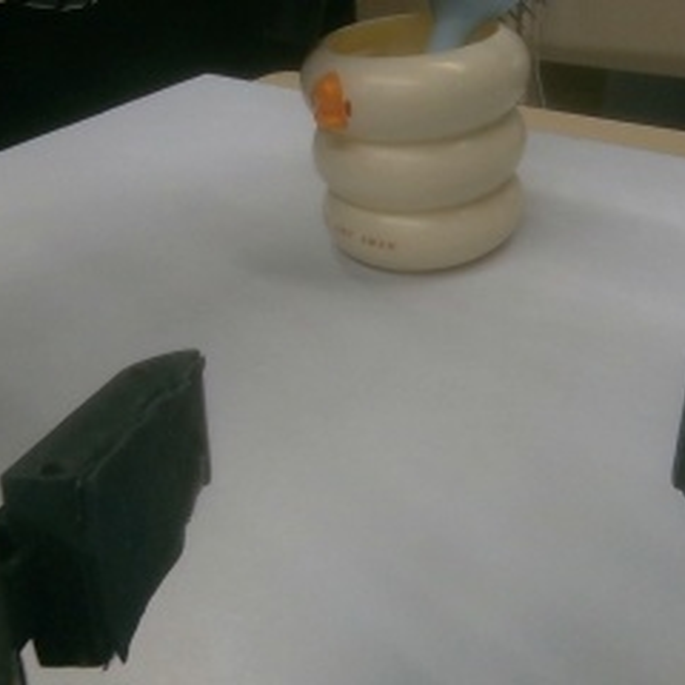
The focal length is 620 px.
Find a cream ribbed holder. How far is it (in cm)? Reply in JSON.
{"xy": [418, 118], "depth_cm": 25.3}
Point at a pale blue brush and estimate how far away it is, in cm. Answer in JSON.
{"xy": [446, 29], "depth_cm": 28.7}
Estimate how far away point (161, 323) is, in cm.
29.2
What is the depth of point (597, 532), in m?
0.189
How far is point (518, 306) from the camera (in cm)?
28.0
